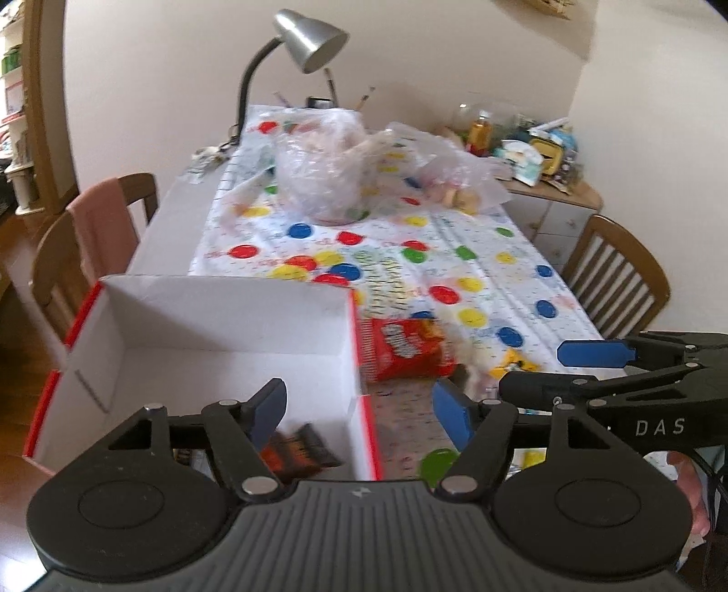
By how much does the camera's distance to the small yellow packet at pixel 514,361 exceed its distance to the cardboard box at pixel 218,318 in millimeters?
92 millimeters

Say how far the desk lamp at pixel 309,41 is from the red snack bag at pixel 404,348. In millimeters, please.
651 millimeters

Please tell me the depth of the red snack bag at pixel 404,348 as seen from the camera. In millimeters, please.
397 millimeters

